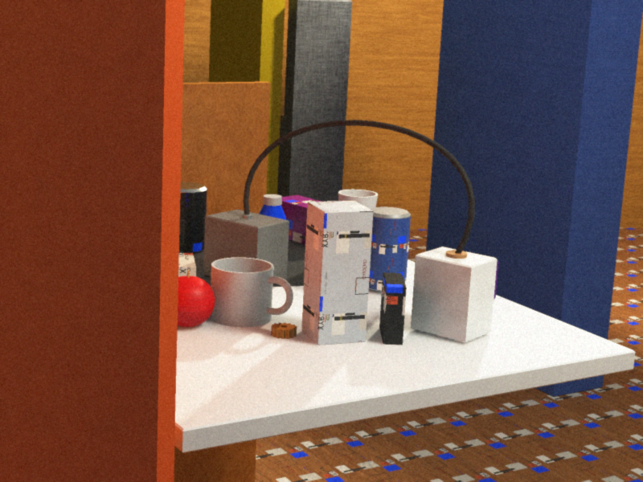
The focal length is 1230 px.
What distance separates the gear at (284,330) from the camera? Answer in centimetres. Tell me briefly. Close to 163 cm.
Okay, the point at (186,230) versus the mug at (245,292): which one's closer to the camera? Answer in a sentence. The mug at (245,292) is in front.
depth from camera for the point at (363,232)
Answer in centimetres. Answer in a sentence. It's about 160 cm away.
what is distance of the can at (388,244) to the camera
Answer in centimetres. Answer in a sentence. The depth is 185 cm.
